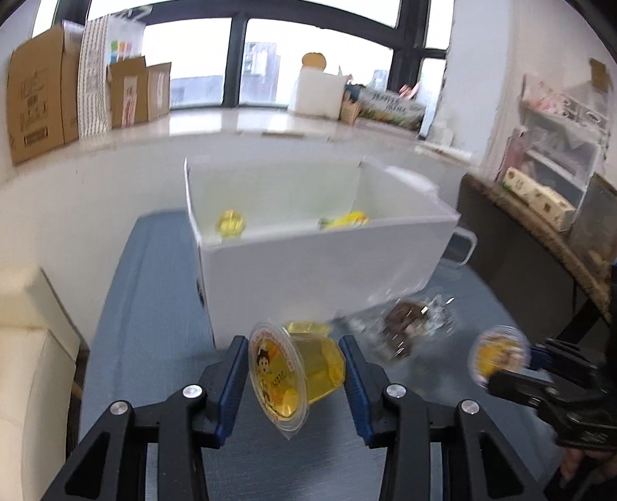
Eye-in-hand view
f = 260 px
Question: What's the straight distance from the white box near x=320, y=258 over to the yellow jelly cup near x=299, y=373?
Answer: 125 millimeters

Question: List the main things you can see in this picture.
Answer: There is an open white box, small yellow cups, a clear wrapper with something brown, black grippers, cardboard boxes and a cream seat by a window.

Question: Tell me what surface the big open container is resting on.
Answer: A blue-grey tabletop

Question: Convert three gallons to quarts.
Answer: 12 quarts

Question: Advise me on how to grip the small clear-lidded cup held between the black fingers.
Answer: Gently, without crushing its sides

